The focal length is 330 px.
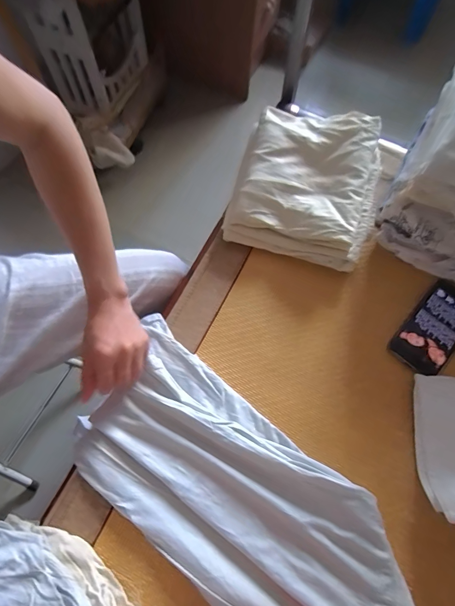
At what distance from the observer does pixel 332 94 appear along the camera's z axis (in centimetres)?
137.3

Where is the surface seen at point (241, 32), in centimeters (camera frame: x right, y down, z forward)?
(4.4, -84.6, 108.3)

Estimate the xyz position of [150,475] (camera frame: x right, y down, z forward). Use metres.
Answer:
(-0.090, 0.205, 0.383)

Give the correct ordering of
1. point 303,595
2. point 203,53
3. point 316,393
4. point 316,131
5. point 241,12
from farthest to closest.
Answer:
point 203,53 > point 241,12 > point 316,131 > point 316,393 > point 303,595

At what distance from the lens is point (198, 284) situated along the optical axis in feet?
1.607

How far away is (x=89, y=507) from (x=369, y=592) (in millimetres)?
321

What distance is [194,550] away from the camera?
0.350m

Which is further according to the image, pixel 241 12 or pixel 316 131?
pixel 241 12

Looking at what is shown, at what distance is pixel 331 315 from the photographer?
0.481 m

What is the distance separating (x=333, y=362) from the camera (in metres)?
0.453

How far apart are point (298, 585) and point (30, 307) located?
45.4 centimetres

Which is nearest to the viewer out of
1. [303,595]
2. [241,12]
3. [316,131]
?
[303,595]

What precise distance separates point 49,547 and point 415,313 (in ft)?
1.757

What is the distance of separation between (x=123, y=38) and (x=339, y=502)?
139.2 cm

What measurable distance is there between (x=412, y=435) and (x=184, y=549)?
0.307 m

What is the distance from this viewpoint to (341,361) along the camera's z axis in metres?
0.455

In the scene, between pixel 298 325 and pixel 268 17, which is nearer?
pixel 298 325

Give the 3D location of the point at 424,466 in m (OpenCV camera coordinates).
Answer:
(0.239, 0.198, 0.399)

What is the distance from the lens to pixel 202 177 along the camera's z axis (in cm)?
140.7

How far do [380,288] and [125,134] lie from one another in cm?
103.4

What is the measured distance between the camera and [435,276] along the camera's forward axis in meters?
0.500

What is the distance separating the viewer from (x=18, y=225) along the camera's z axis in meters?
1.166

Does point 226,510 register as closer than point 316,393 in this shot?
Yes
